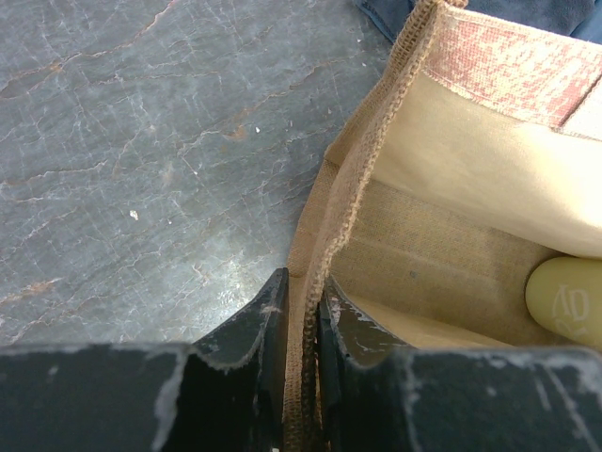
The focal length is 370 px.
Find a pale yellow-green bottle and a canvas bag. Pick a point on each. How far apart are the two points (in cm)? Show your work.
Pale yellow-green bottle: pixel (562, 296), depth ~ 31.4 cm
Canvas bag: pixel (458, 181), depth ~ 22.9 cm
Difference across the image ~ 15.5 cm
Depth difference = 31.4 - 22.9 = 8.5 cm
Total distance = sqrt(difference across the image**2 + depth difference**2) = sqrt(15.5**2 + 8.5**2) = 17.7 cm
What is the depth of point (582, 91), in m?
0.12
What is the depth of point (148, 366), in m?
0.03
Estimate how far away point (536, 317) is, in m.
0.35
